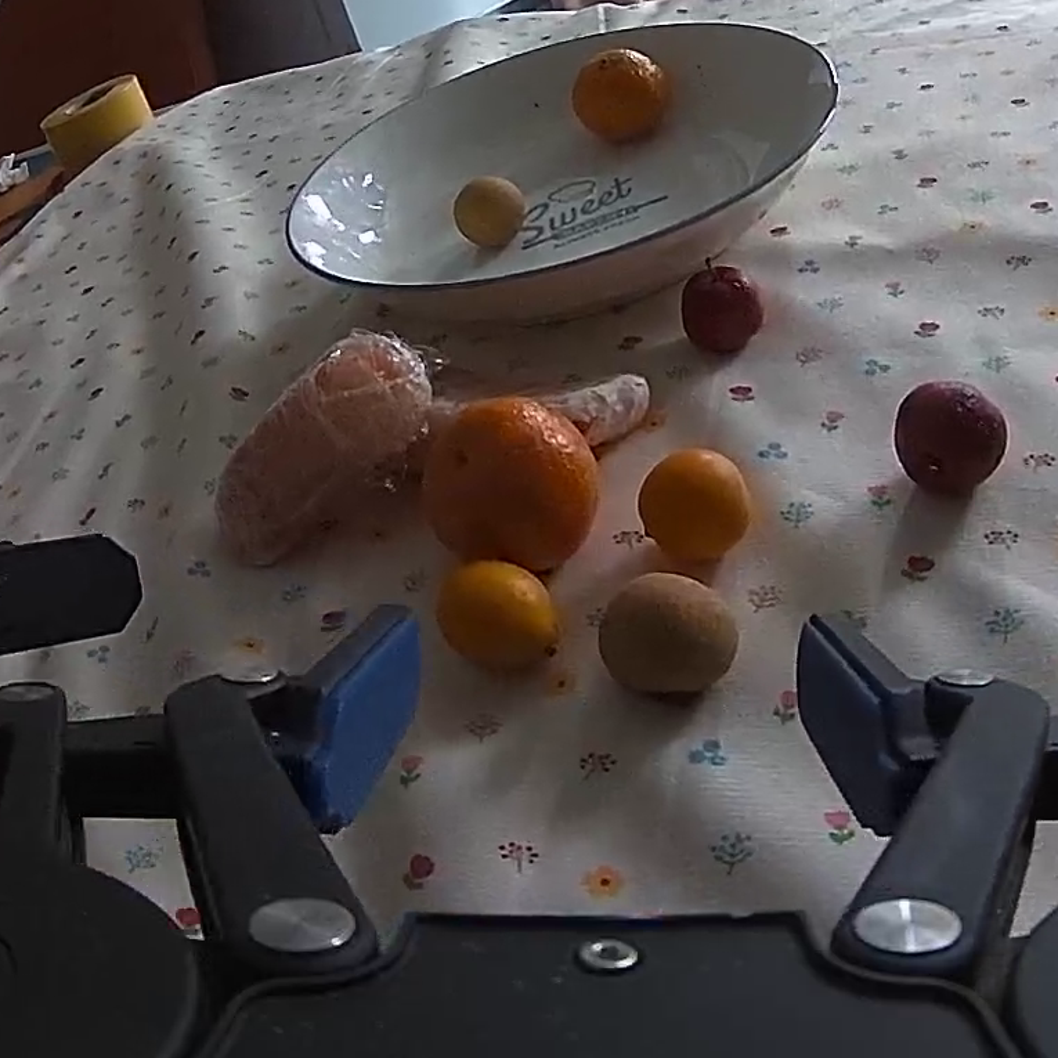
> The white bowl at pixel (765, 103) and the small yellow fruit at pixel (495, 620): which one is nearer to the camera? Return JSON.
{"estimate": "small yellow fruit"}
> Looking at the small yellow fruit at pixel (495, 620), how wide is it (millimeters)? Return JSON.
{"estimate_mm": 27}
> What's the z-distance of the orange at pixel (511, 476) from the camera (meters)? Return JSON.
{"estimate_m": 0.228}
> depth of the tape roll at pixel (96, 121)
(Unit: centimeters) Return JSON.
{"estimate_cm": 63.6}
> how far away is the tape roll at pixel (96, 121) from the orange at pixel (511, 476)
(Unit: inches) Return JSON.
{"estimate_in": 22.2}
